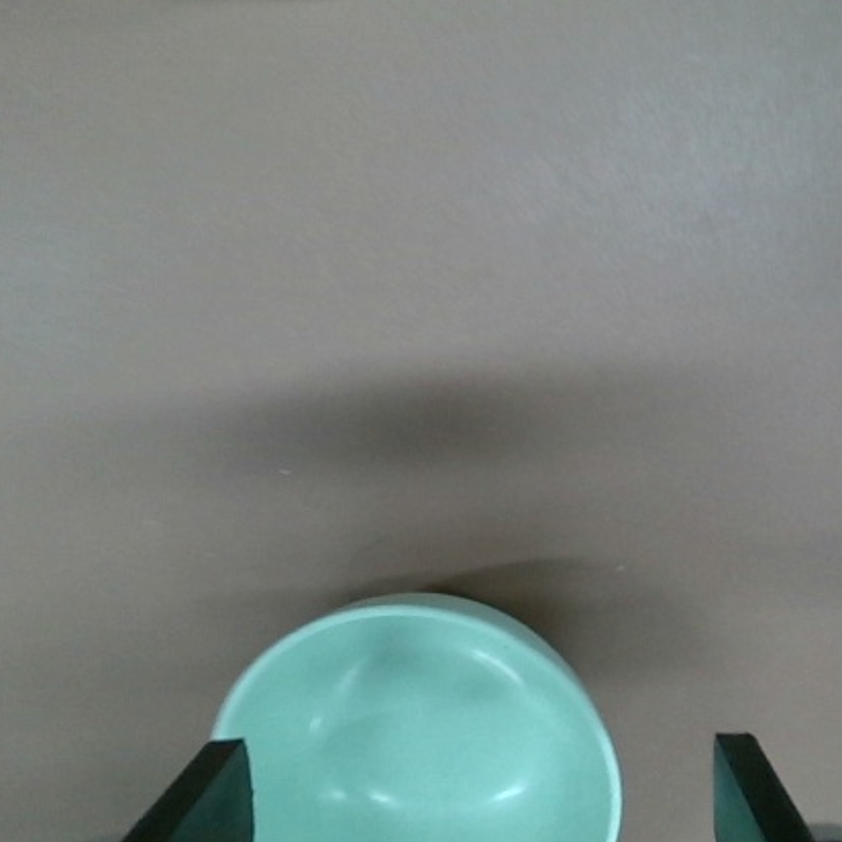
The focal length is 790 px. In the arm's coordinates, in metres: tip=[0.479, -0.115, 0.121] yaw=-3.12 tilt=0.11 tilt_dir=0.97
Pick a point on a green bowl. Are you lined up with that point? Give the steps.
Green bowl: pixel (437, 775)
Where the gripper would land: (523, 560)
Gap right in the picture: about -0.034 m
Gap up in the picture: about -0.084 m
Picture right, in the arm's axes = (cos(yaw), sin(yaw)) = (cos(-3.12), sin(-3.12)) = (-1.000, -0.022)
Picture up, in the arm's axes = (-sin(yaw), cos(yaw)) = (0.022, -1.000)
Move = gap right * picture right + gap up * picture up = -0.034 * (-1.000, -0.022) + (-0.084) * (0.022, -1.000) = (0.032, 0.085) m
Goal = tip + move = (0.479, -0.115) + (0.032, 0.085) = (0.511, -0.030) m
Length of the move = sqrt(0.032^2 + 0.085^2) = 0.091 m
Lined up (within 0.02 m)? 0.091 >= 0.02, so no
